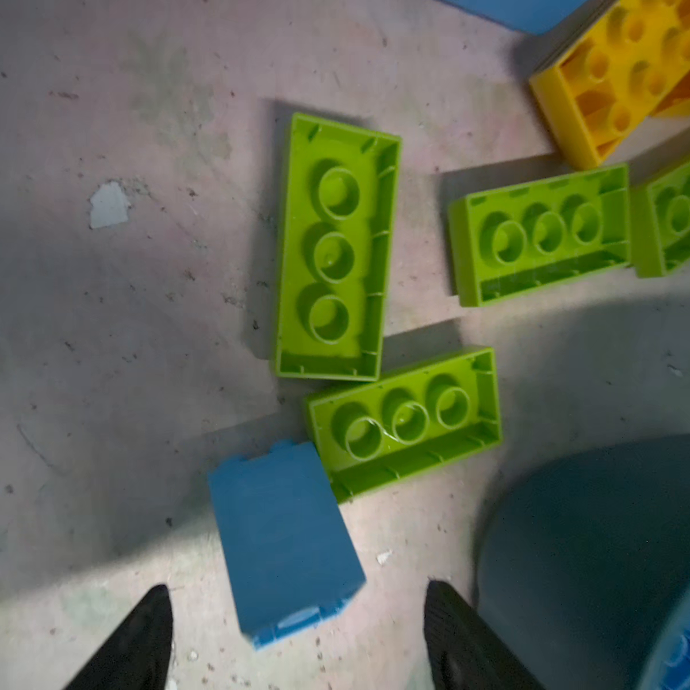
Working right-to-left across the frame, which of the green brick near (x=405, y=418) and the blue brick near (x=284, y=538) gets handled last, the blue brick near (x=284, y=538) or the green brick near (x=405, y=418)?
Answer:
the blue brick
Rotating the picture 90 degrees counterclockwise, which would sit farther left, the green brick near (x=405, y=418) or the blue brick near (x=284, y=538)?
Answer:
the green brick
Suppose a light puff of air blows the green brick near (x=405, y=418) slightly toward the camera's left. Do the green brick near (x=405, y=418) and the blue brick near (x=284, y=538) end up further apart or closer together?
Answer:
closer together
